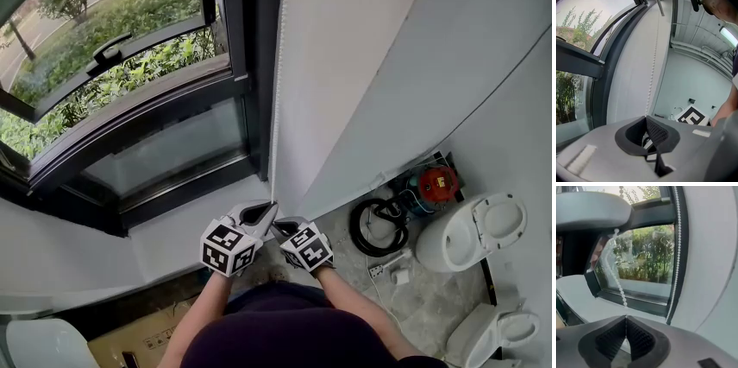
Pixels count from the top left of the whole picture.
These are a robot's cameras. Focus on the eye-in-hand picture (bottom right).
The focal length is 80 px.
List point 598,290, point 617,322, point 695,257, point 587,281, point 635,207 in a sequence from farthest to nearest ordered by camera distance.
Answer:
point 598,290, point 587,281, point 635,207, point 695,257, point 617,322

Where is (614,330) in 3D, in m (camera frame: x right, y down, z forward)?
(-0.034, 0.062, 0.069)

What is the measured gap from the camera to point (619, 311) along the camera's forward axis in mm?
582

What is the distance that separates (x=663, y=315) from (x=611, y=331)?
0.557m

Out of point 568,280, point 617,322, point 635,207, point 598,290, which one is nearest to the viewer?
point 617,322

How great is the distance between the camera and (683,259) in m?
0.280

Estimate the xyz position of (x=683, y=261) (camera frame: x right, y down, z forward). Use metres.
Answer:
(0.140, -0.058, 0.282)

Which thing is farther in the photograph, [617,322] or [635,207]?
[635,207]

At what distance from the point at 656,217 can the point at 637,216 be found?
79 millimetres

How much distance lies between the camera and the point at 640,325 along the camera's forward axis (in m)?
0.077

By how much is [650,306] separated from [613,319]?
55.2cm

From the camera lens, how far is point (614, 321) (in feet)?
0.257

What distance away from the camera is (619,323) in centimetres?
8.2

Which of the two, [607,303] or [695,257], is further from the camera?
[607,303]

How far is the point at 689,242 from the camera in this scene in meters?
0.236

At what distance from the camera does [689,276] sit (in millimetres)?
251

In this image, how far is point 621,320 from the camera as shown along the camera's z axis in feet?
0.286

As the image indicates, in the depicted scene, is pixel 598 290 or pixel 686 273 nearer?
pixel 686 273

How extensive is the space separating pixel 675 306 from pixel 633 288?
0.470 m

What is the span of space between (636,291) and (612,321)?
693 millimetres

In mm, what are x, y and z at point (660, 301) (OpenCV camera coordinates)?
(120, 204, 642)

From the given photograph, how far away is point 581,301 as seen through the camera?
529mm

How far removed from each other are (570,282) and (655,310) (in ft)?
2.457
